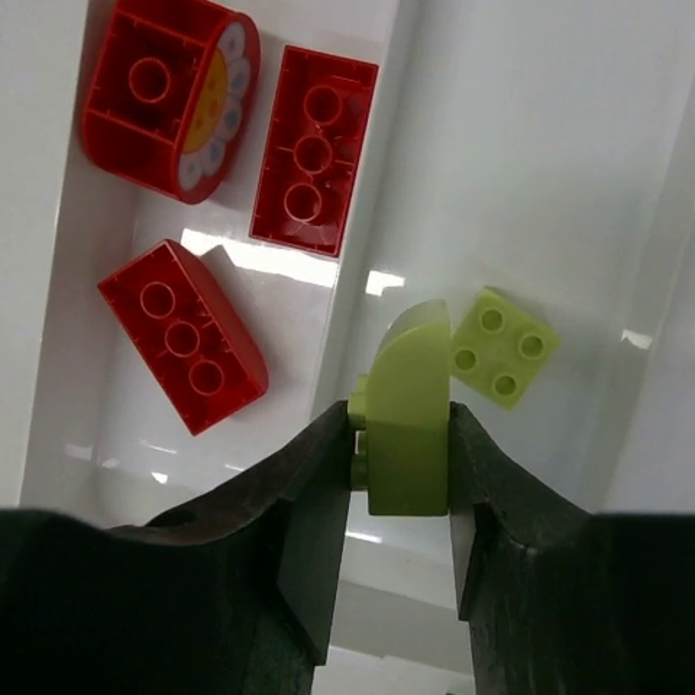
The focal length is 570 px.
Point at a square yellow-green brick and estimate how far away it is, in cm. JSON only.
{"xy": [506, 346], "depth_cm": 19.1}
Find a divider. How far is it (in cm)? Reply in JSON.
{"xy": [358, 217], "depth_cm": 18.4}
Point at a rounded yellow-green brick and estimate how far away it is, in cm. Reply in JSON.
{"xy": [409, 398], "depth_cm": 13.1}
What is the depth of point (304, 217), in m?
0.195
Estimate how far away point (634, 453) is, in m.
0.214
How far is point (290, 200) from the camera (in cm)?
19.1
